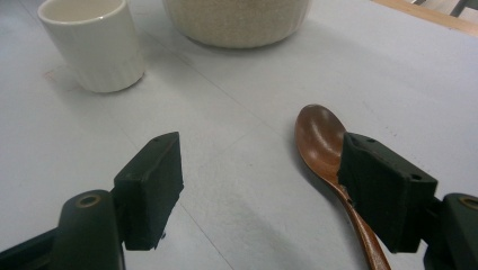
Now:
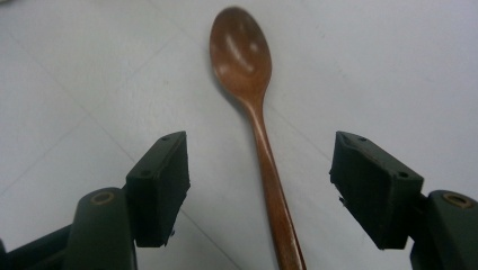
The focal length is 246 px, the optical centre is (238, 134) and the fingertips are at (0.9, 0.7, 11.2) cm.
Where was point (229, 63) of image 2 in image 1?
[317, 150]
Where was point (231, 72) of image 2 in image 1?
[320, 158]
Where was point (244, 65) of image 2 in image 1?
[332, 152]
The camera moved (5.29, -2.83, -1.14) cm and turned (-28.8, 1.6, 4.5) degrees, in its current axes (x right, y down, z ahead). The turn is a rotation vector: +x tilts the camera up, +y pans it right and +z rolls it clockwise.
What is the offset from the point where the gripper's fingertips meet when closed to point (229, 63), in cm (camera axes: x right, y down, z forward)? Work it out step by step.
In image 1: (317, 150)
Lens distortion: small
With the camera's turn undone = (317, 150) rotated by (28.8, -1.6, -4.5) degrees = (313, 12)
Disparity in x = 313 - 229 = 84 px
Pixels from centre = 313 - 238 = 75 px
Depth = (focal length × move right - pixels from centre × move ahead) / disparity = (246 × 5.29 - 75 × (-1.14)) / 84 = (1301.34 - (-85.5)) / 84 = 1386.84 / 84 = 16.5 cm
Right of the camera = (x - centre x) × depth / focal length = (229 - 238) × 16.5 / 246 = -0.6 cm
Down from the camera = (y - centre y) × depth / focal length = (63 - 134) × 16.5 / 246 = -4.8 cm
From the fingertips = (right, down, depth) - fingertips = (-0.6, -4.8, 16.5) - (0.9, 0.7, 11.2) = (-1.5, -5.5, 5.3) cm
Would closing now pinch that exact spot? no
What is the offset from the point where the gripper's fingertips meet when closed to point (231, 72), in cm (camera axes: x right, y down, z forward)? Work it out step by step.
In image 1: (320, 158)
Lens distortion: small
With the camera's turn undone = (320, 158) rotated by (28.8, -1.6, -4.5) degrees = (316, 22)
Disparity in x = 316 - 231 = 85 px
Pixels from centre = 316 - 238 = 78 px
Depth = (focal length × move right - pixels from centre × move ahead) / disparity = (246 × 5.29 - 78 × (-1.14)) / 85 = (1301.34 - (-88.92)) / 85 = 1390.26 / 85 = 16.4 cm
Right of the camera = (x - centre x) × depth / focal length = (231 - 238) × 16.4 / 246 = -0.5 cm
Down from the camera = (y - centre y) × depth / focal length = (72 - 134) × 16.4 / 246 = -4.1 cm
From the fingertips = (right, down, depth) - fingertips = (-0.5, -4.1, 16.4) - (0.9, 0.7, 11.2) = (-1.4, -4.8, 5.2) cm
Would closing now pinch that exact spot? no
